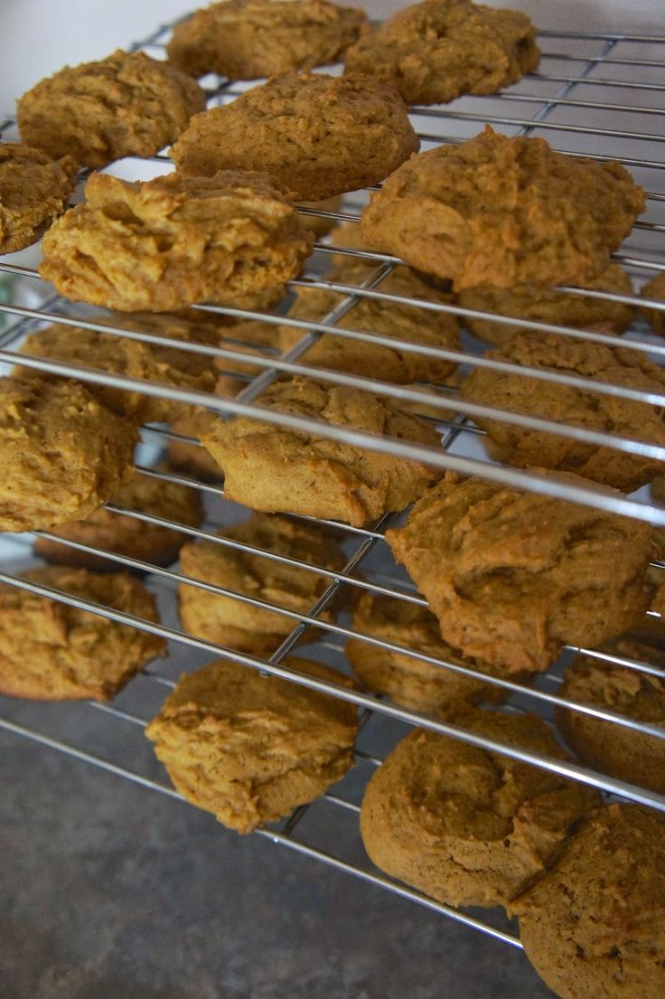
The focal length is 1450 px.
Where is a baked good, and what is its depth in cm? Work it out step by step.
Position in the image: (503, 212)
Endpoints: (363, 212), (639, 212)
Size in pixels = 639 − 363 = 276 px
True size ≈ 6.5 cm
Distance from the camera = focal length × true size / size in pixels = 1450 × 6.5 / 276 = 34.1 cm
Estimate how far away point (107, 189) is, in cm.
34.4
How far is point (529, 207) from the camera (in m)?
0.34
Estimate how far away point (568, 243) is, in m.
0.34
